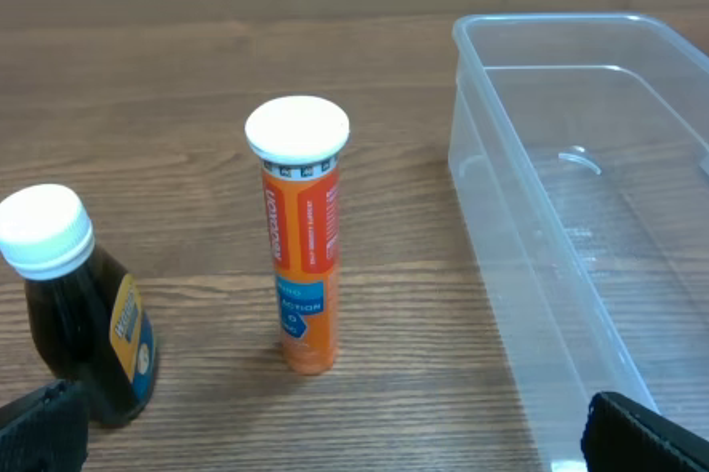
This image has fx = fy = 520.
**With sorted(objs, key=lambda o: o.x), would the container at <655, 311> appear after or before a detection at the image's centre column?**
after

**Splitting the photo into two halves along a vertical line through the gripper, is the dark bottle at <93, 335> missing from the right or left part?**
right

